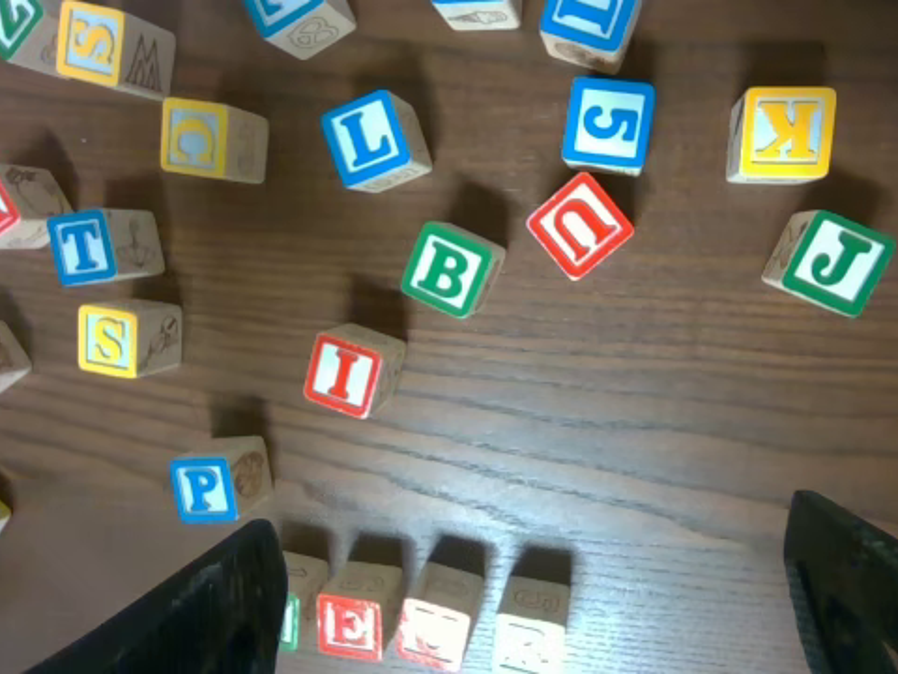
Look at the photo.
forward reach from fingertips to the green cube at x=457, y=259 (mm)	155
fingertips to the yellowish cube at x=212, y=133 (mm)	228
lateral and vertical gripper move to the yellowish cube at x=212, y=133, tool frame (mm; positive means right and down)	(-125, -43)
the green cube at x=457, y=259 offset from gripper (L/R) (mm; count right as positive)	-24
